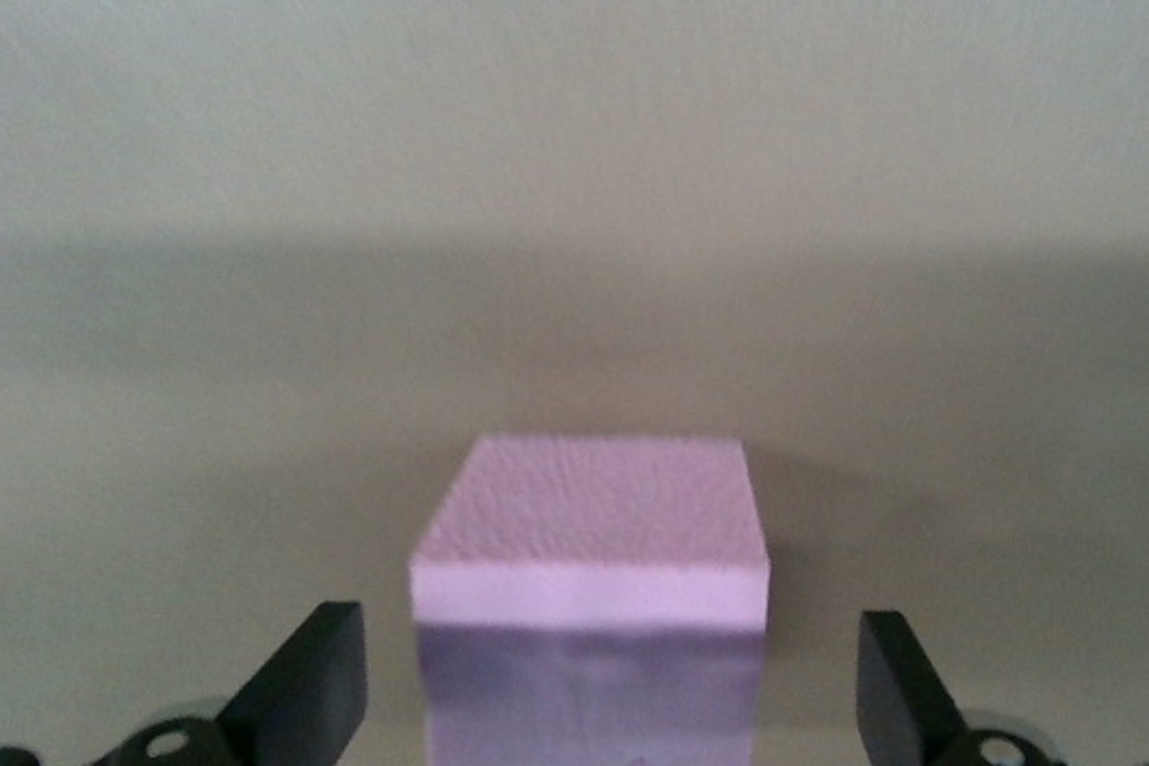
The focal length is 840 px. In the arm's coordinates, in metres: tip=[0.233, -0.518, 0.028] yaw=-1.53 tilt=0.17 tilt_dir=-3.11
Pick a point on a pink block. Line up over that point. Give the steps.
Pink block: at (595, 500)
Where the gripper would land: (613, 652)
Error right in the image ~ -0.003 m
Error up in the image ~ 0.031 m
Image right, in the arm's axes = (cos(yaw), sin(yaw)) = (cos(-1.53), sin(-1.53)) = (0.041, -0.999)
Image up, in the arm's axes = (-sin(yaw), cos(yaw)) = (0.999, 0.041)
Move = error right * image right + error up * image up = -0.003 * (0.041, -0.999) + 0.031 * (0.999, 0.041) = (0.031, 0.004) m
New position = tip + move = (0.233, -0.518) + (0.031, 0.004) = (0.264, -0.514) m
Length of the move = sqrt(0.031**2 + 0.004**2) = 0.031 m
Lined up before moving (within 0.02 m)? 0.031 >= 0.02, so no
